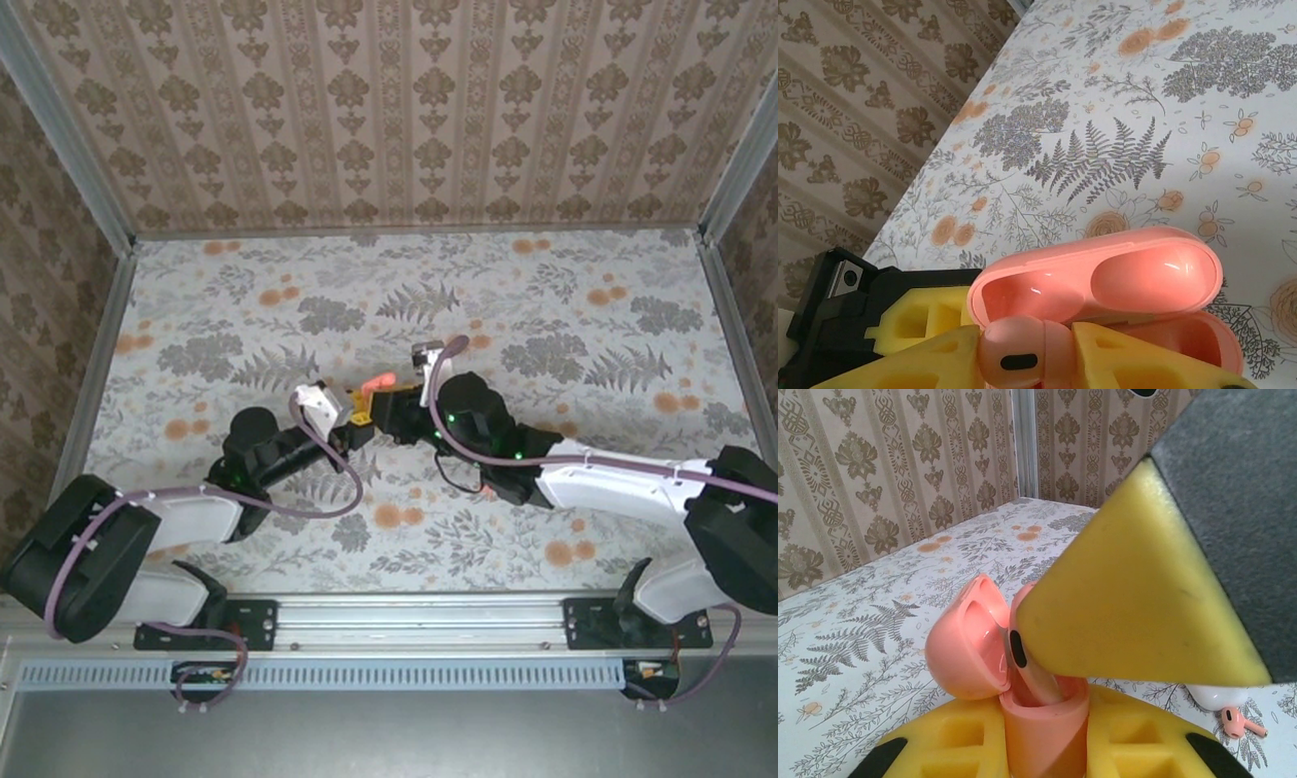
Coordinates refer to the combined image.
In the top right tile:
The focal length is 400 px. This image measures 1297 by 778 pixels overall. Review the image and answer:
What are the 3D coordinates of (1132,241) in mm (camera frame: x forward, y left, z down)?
(90, -21, 10)

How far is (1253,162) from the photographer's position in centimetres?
28.9

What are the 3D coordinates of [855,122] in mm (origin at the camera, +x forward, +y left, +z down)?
(594, 275, -110)

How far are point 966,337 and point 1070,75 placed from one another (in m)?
0.45

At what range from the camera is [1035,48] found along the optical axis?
59.1 centimetres

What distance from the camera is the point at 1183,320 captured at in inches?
3.84

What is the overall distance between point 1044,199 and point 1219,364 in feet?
1.02

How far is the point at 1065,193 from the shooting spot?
0.38 meters

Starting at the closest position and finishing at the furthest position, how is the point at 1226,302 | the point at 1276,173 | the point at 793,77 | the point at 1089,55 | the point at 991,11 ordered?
the point at 1226,302, the point at 1276,173, the point at 1089,55, the point at 793,77, the point at 991,11

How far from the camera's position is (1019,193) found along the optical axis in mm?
426

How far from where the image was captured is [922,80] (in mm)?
655

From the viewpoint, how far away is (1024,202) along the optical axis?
0.41m

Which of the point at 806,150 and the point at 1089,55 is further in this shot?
the point at 806,150

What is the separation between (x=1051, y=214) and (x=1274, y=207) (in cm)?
18.2

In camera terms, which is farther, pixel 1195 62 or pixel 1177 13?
pixel 1177 13

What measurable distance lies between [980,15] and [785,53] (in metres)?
0.33

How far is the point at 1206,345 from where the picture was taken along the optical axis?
9.5cm

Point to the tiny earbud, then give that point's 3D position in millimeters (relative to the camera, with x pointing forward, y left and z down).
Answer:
(1011, 348), at (81, 5, 31)
